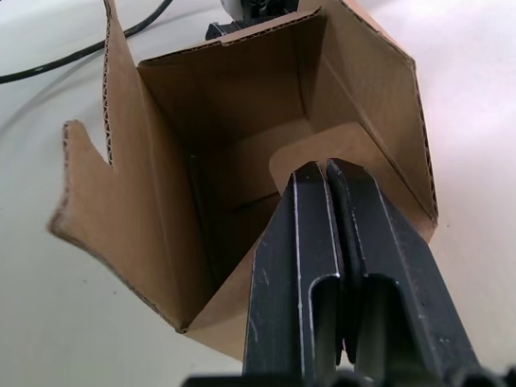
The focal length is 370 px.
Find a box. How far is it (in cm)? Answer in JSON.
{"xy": [256, 124], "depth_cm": 18.2}
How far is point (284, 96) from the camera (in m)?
0.173
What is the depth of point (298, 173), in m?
0.080
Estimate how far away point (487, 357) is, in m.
0.124
